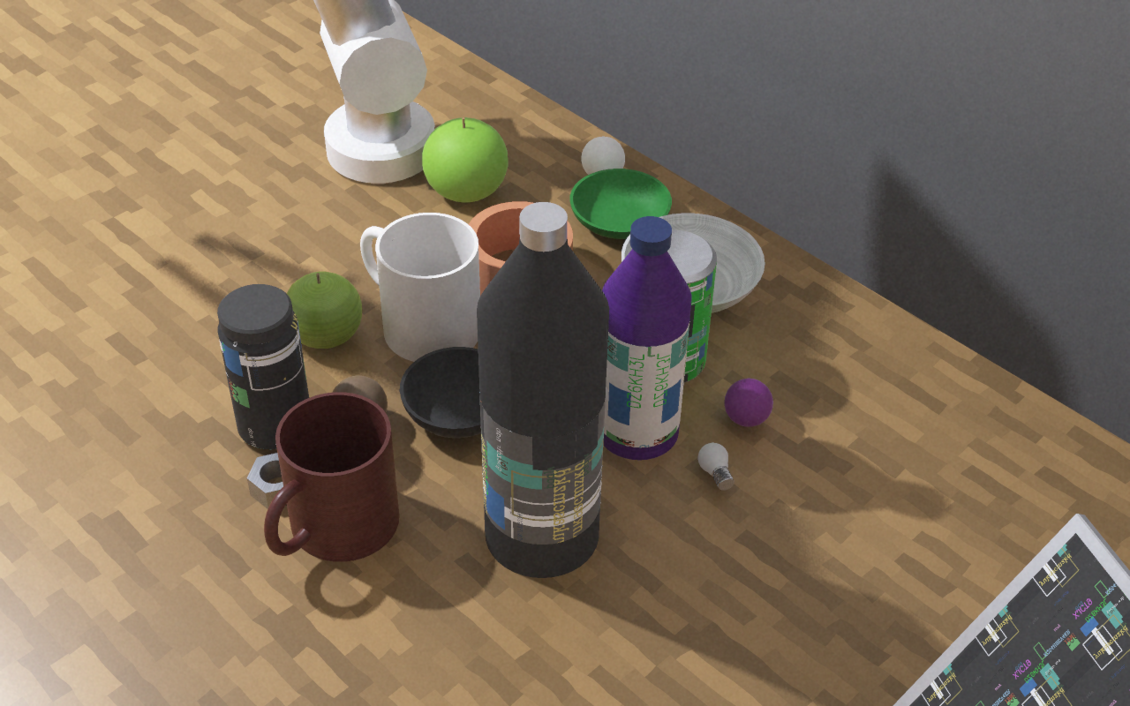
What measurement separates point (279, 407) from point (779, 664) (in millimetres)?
431

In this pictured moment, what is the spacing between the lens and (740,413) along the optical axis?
121.8 centimetres

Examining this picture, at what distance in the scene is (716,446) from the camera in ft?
3.911

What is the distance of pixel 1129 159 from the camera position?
1.348m

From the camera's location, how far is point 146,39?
1648 mm

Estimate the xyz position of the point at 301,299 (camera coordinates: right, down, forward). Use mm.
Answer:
(-221, -45, 1261)

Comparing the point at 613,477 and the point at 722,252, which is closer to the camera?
the point at 613,477

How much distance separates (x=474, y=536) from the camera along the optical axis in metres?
1.155

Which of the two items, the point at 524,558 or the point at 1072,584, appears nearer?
the point at 1072,584

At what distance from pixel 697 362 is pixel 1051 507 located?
1.002 feet

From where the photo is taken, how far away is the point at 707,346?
4.187 feet

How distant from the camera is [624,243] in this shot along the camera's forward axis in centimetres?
135.3

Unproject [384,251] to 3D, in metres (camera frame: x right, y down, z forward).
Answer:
(-0.153, -0.086, 1.274)

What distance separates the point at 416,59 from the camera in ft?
4.560

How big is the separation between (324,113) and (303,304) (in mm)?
360

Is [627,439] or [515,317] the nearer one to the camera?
[515,317]

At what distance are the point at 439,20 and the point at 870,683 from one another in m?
1.241

